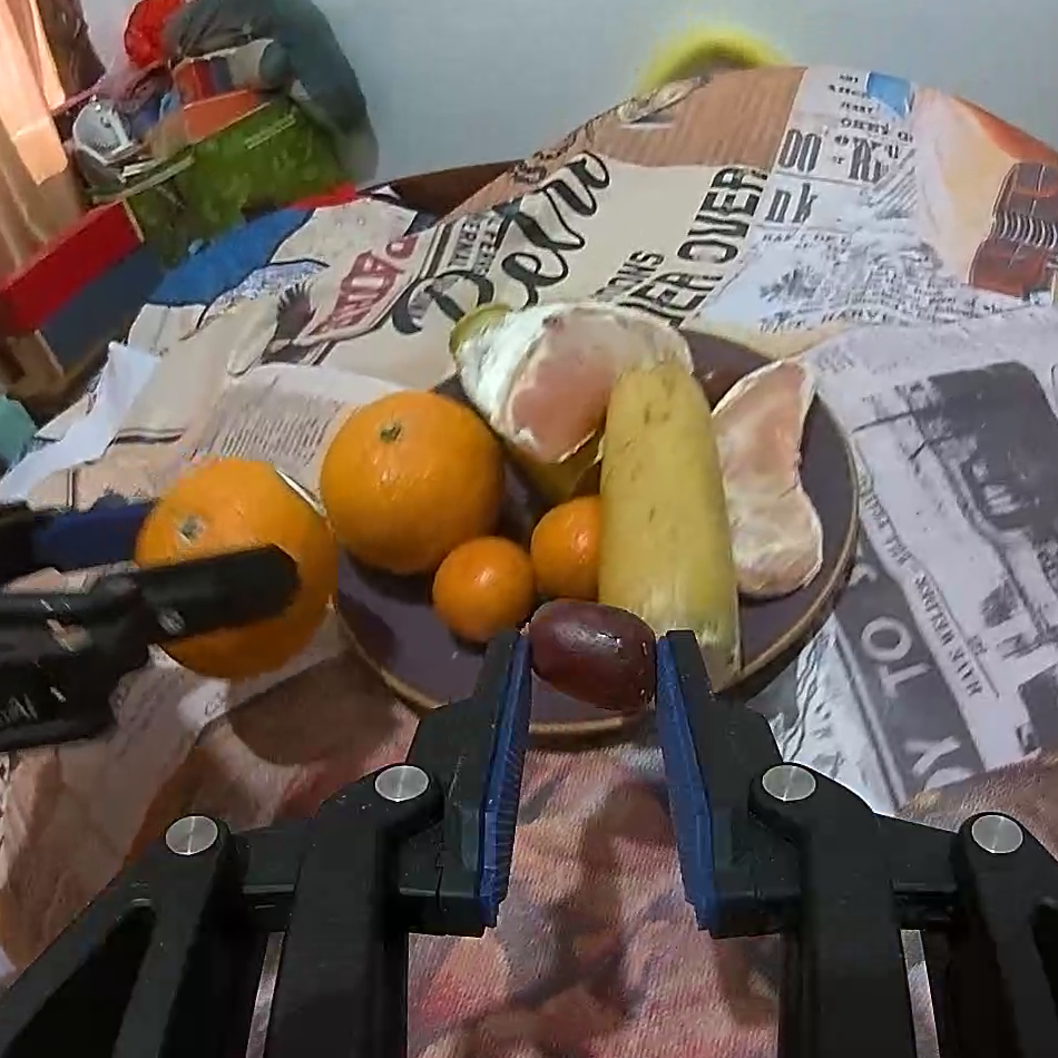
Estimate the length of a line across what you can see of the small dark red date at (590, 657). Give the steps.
True span ~ 1.8 cm
Opposite edges: (581, 703), (602, 605)
Apparent span = sqrt((602 - 581)**2 + (703 - 605)**2) = 100 px
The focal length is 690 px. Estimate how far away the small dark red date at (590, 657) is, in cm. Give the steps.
Depth = focal length * true span / apparent span = 690 * 1.8 / 100 = 12.4 cm
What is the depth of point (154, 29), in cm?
131.9
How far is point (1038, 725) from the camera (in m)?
0.159
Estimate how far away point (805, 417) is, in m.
0.245
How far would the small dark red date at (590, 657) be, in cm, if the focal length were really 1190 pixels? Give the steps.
Depth = focal length * true span / apparent span = 1190 * 1.8 / 100 = 21.4 cm
